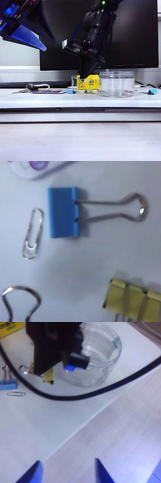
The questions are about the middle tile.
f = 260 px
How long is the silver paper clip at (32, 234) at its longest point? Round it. 3cm
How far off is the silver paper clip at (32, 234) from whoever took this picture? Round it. 14cm
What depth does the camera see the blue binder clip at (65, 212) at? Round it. 13cm
